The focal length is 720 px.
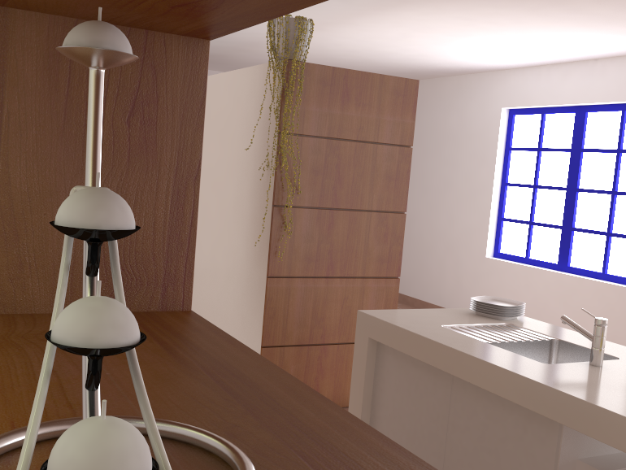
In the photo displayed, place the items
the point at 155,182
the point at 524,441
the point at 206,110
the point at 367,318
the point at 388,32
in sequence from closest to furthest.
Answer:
the point at 155,182
the point at 524,441
the point at 367,318
the point at 206,110
the point at 388,32

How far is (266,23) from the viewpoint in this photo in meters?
5.54

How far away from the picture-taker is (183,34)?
67 cm

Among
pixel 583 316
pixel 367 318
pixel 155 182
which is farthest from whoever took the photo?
pixel 583 316

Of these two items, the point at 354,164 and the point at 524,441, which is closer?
the point at 524,441

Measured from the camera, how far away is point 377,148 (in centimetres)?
426

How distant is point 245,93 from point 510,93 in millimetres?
3361

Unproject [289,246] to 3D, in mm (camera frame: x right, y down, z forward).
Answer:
(-136, 66, 4059)

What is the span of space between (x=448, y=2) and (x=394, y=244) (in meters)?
1.52

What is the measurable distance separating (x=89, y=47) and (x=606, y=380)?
2.42 metres

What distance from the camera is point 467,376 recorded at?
2.63 metres

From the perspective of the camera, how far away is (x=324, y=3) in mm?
4716

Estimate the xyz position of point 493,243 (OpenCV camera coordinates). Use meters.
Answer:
(1.76, 0.08, 7.07)

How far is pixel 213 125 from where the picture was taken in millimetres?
4839

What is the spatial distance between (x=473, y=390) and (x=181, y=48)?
2.24 meters

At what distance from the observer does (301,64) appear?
13.0ft

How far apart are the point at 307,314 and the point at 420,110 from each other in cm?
443

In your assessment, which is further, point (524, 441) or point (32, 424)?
point (524, 441)

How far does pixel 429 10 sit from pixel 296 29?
1.23 metres

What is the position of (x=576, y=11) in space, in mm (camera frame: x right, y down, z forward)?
(1603, -1357, 4447)

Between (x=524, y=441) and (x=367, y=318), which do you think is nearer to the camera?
(x=524, y=441)

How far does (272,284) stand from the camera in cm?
404

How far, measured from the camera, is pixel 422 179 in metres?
7.96
